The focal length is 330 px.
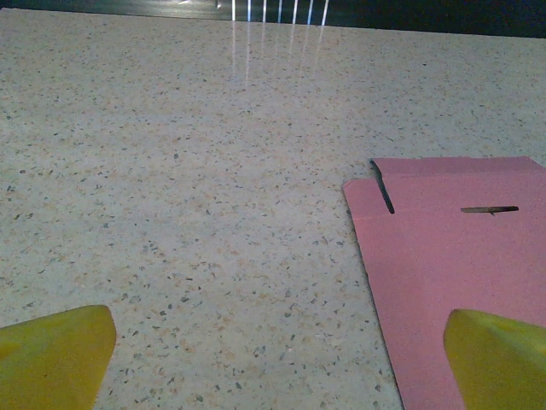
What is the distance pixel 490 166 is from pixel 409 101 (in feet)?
0.32

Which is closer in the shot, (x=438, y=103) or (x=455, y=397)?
(x=455, y=397)

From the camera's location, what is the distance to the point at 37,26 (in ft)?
1.17

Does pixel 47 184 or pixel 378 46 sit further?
pixel 378 46

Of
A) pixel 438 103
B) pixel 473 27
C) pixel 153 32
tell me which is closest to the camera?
pixel 438 103

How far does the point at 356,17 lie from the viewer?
41.7 cm

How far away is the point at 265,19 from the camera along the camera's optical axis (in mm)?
406

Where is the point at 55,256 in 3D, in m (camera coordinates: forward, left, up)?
(0.180, 0.120, -0.029)

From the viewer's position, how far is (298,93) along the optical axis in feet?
1.01

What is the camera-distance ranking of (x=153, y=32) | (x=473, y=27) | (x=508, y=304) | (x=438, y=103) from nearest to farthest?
(x=508, y=304) → (x=438, y=103) → (x=153, y=32) → (x=473, y=27)

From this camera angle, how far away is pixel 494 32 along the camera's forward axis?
1.454ft

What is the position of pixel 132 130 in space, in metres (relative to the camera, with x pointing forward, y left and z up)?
(0.255, 0.108, 0.057)

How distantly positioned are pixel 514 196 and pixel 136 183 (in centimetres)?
26.7

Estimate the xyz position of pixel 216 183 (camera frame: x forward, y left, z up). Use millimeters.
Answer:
(225, 38, 14)

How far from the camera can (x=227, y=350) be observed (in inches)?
6.13

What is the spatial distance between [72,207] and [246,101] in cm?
16.3

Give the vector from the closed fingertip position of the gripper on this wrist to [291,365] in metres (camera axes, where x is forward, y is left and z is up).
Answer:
(0.061, -0.007, -0.040)

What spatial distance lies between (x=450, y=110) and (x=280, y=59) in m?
0.18

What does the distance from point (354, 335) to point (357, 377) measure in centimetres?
1.9

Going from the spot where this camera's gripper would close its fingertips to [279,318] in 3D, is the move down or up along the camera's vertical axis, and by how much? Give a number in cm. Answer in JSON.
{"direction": "down", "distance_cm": 2.3}

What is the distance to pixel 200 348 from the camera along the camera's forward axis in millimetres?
155

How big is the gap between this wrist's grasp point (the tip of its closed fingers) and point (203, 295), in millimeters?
89

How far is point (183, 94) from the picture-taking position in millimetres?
293

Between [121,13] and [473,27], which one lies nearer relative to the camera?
[121,13]

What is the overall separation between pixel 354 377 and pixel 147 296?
10.9 cm

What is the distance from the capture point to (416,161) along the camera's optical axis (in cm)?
25.6

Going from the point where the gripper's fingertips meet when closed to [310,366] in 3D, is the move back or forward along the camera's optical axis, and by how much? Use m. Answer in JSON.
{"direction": "forward", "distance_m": 0.061}
